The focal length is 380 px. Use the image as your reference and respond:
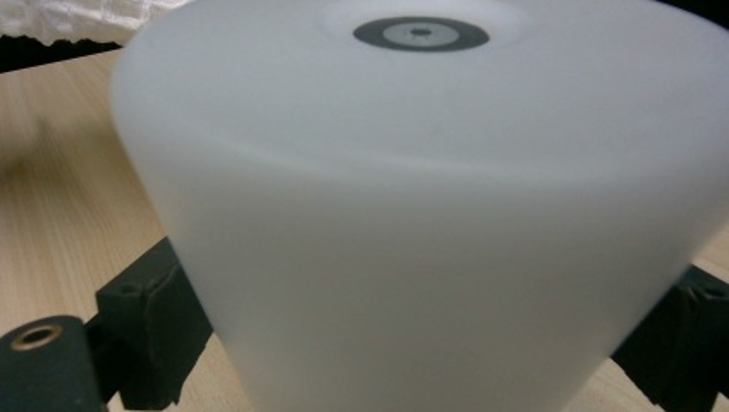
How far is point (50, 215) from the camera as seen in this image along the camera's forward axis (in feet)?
0.665

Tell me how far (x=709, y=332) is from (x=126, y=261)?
0.205 meters

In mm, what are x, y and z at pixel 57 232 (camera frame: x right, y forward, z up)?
(-159, 193, -14)

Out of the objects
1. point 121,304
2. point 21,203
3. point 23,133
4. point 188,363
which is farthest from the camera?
point 23,133

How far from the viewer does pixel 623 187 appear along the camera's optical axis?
2.4 cm

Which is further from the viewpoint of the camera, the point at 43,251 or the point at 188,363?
the point at 43,251

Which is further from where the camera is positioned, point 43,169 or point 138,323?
point 43,169

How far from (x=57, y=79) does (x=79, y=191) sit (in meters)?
0.206

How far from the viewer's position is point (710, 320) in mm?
61

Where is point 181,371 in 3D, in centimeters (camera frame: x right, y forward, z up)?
(-3.6, 7.4, -3.3)

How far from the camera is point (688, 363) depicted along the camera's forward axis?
0.064m

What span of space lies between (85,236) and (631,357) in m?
0.229

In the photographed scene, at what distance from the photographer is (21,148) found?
0.254 m

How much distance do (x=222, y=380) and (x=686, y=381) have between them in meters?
0.131

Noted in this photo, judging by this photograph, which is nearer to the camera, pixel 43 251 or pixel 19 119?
pixel 43 251

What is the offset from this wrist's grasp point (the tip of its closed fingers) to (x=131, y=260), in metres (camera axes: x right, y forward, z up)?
(-0.120, 0.065, -0.020)

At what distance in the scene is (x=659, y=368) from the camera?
0.068 meters

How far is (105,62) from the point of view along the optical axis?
14.92 inches

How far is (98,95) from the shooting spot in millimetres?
319

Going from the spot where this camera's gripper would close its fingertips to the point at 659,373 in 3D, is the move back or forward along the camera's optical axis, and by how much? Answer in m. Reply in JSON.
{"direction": "back", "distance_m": 0.044}

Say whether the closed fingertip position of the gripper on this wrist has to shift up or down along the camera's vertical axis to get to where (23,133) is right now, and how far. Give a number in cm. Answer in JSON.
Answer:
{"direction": "up", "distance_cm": 6.0}

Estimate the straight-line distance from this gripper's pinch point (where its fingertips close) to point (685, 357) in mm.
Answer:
70

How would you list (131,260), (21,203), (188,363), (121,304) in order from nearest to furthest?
(121,304)
(188,363)
(131,260)
(21,203)

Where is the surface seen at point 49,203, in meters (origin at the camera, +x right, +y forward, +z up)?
(-0.178, 0.210, 0.001)

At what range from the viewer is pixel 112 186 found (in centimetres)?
22.2

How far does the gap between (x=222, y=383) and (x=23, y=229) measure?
15.1 cm

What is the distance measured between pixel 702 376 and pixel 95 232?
236mm
